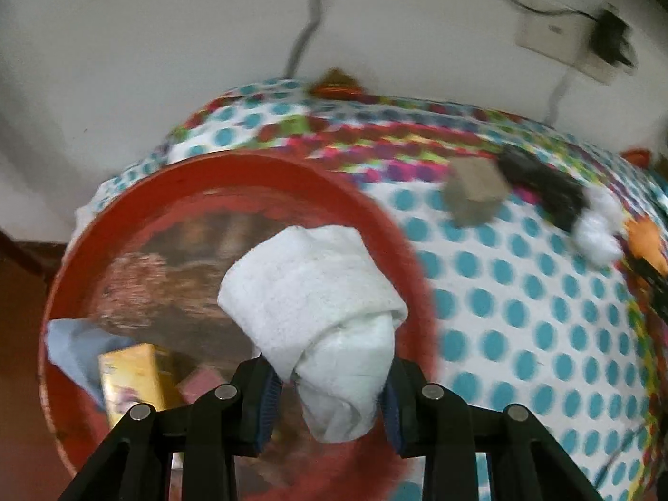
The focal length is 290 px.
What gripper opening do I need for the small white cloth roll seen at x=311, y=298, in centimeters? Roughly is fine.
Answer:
5 centimeters
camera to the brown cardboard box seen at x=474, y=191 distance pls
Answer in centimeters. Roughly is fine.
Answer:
21 centimeters
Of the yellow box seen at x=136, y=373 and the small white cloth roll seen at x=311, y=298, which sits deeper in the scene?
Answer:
the yellow box
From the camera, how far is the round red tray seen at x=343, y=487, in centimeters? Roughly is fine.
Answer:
15 centimeters
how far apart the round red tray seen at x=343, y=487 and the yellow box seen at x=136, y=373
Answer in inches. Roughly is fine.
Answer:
6 inches
